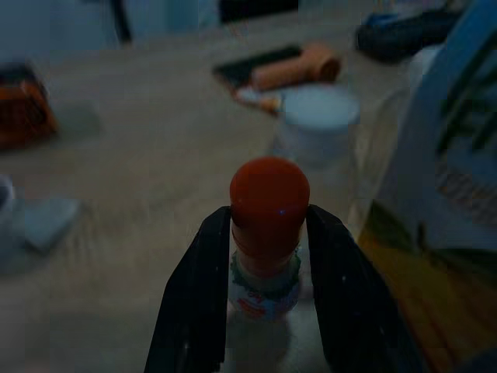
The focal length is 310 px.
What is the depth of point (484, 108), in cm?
8.5
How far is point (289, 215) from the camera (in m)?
0.091
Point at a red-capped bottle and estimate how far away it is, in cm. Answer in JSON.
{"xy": [268, 188], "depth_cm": 9.4}
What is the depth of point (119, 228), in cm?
25.4
